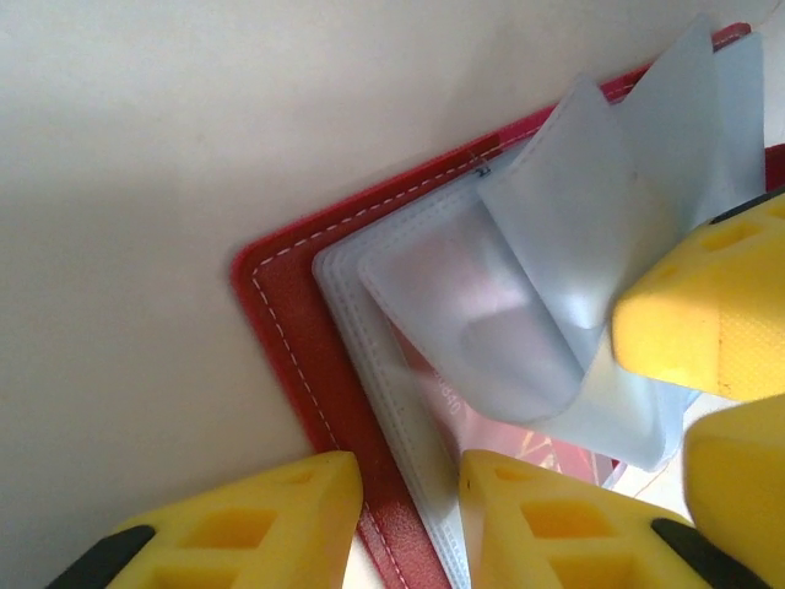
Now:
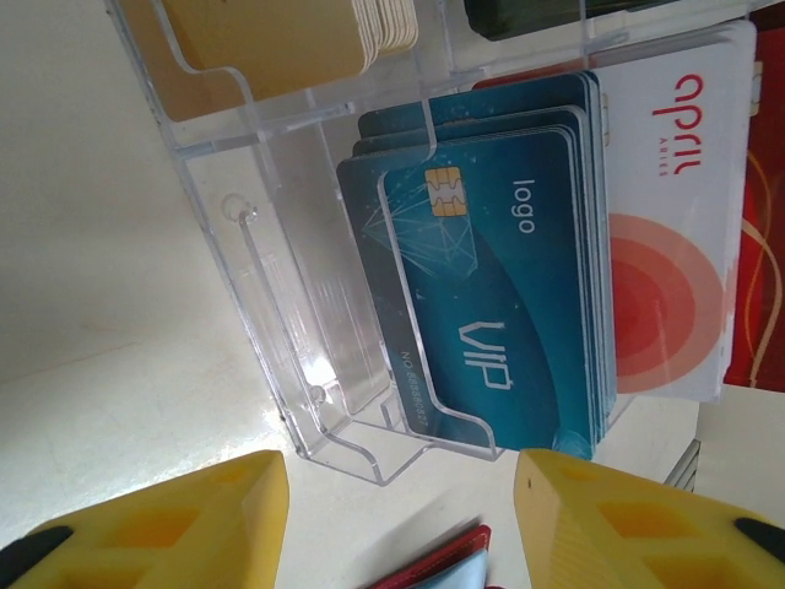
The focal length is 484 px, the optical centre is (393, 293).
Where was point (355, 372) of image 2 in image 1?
out of view
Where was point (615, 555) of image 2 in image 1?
on the gripper
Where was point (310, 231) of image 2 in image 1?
out of view
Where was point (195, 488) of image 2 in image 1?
on the gripper
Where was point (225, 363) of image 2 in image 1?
out of view
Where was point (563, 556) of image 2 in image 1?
on the gripper
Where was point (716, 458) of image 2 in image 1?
out of view
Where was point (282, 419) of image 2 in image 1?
out of view
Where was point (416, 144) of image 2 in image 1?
moved
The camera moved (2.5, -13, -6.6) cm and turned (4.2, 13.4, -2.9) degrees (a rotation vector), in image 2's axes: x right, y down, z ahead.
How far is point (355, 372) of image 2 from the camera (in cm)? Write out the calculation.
Match in image 1: out of view, so can't triangulate
Estimated depth ≈ 16.6 cm
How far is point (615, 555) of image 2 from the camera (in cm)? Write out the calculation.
Match in image 1: it moves with the camera, so can't triangulate
Estimated depth ≈ 5.6 cm
